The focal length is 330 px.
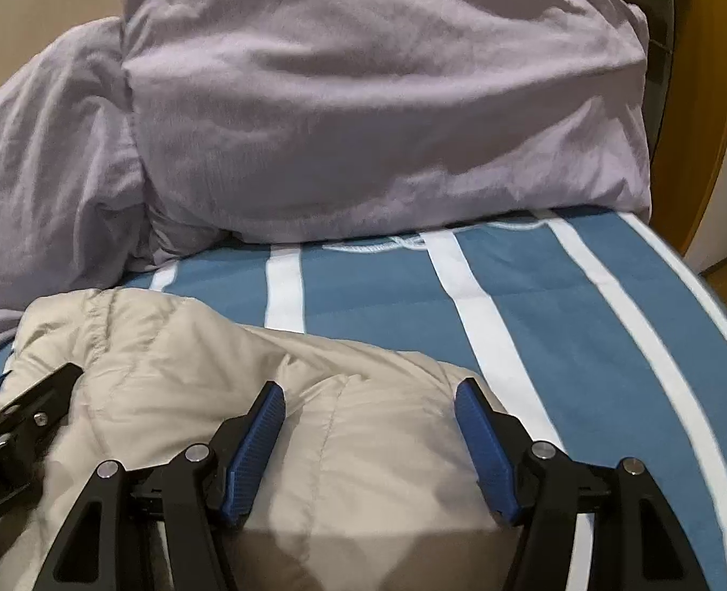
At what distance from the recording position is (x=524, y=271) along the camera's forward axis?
244mm

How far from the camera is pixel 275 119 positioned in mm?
205

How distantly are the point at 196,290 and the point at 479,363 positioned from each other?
9.33 inches

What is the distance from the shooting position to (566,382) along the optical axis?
17.0 cm

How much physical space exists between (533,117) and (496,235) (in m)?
0.12

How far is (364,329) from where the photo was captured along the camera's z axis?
0.22 m

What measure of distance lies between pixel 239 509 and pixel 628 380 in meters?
0.23

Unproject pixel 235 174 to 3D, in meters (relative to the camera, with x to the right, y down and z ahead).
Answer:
(-0.101, -0.095, 0.233)

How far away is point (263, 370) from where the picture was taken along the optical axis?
132 millimetres

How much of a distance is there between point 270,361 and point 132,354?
61 mm

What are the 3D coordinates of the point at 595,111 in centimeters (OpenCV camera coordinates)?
(25.2, -20.4, 25.2)

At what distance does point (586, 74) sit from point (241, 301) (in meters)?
0.40

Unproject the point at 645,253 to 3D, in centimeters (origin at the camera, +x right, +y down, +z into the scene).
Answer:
(29.2, -4.6, 24.7)

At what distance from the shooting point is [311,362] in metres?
0.14

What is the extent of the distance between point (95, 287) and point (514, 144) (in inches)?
17.87

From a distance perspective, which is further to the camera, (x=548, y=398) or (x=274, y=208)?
(x=274, y=208)

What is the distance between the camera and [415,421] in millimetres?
116

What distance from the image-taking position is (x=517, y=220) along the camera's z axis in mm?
292

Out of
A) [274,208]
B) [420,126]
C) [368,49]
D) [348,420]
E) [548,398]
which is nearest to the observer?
[348,420]

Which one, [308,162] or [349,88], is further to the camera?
[308,162]

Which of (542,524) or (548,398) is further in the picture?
(548,398)

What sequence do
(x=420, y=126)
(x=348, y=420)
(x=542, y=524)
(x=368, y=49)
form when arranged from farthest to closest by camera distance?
(x=420, y=126) > (x=368, y=49) > (x=348, y=420) > (x=542, y=524)

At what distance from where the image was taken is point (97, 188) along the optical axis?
218 mm
